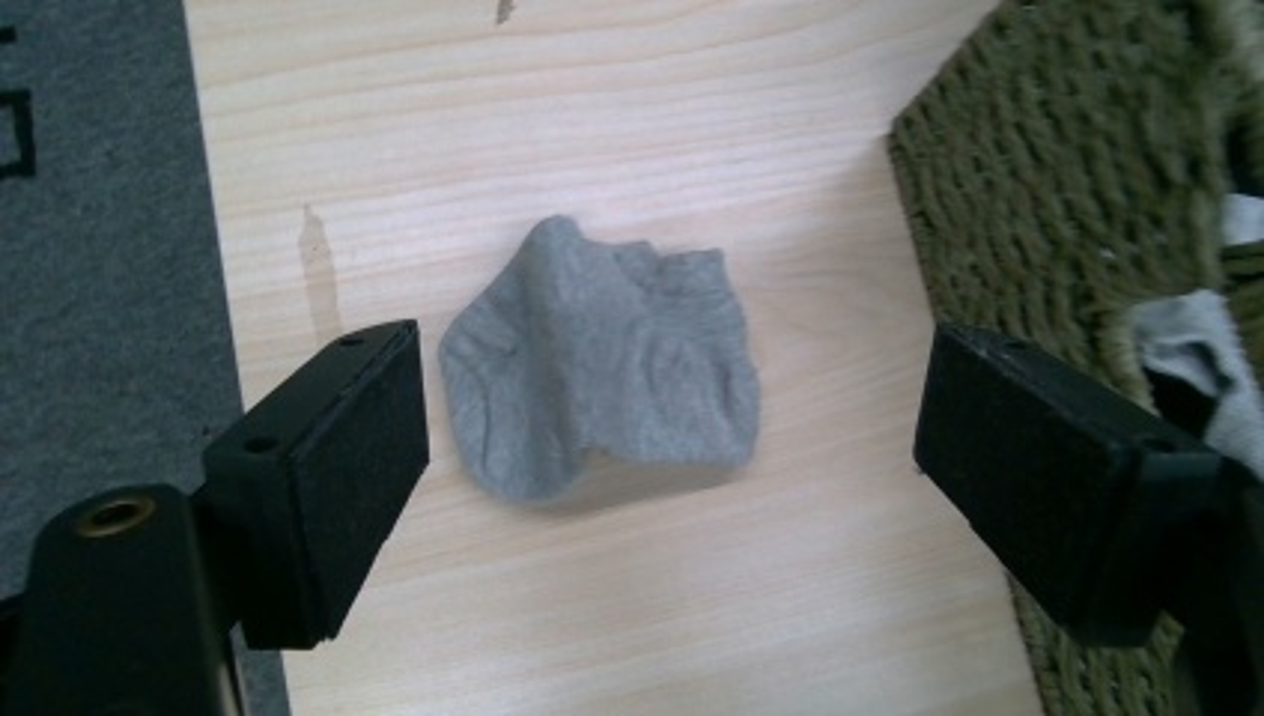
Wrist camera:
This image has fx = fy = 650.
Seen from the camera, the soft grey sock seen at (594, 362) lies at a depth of 21.8 cm.
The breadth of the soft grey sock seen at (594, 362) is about 10.3 cm.
